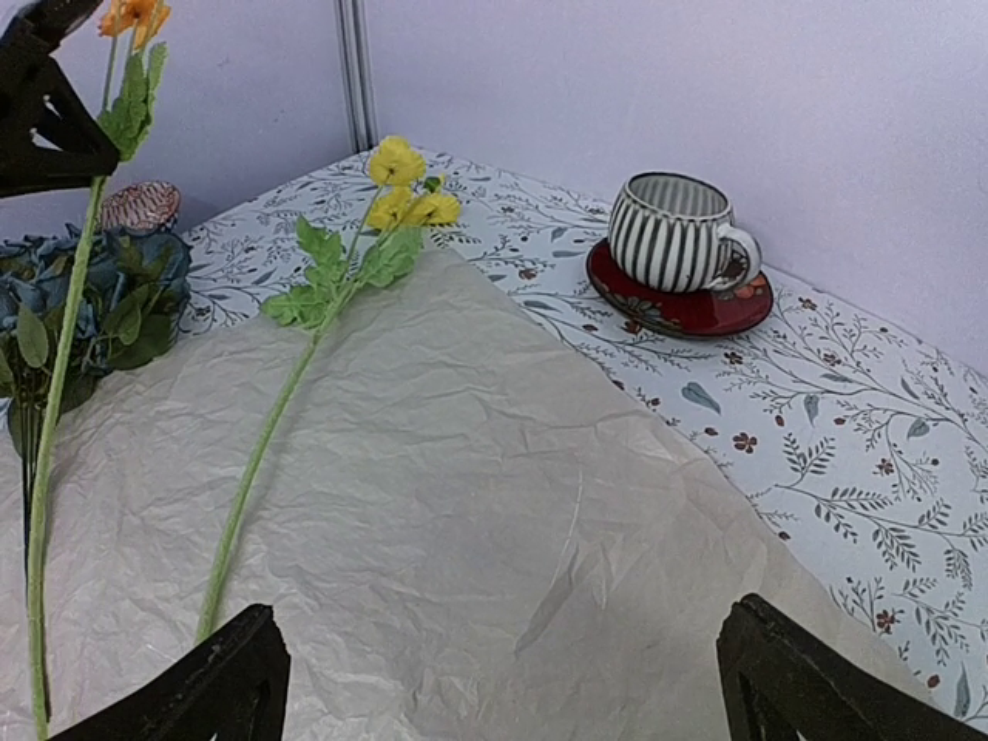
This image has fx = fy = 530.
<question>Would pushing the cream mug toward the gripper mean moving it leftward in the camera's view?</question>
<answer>yes</answer>
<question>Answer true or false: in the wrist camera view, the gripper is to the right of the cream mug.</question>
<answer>false</answer>
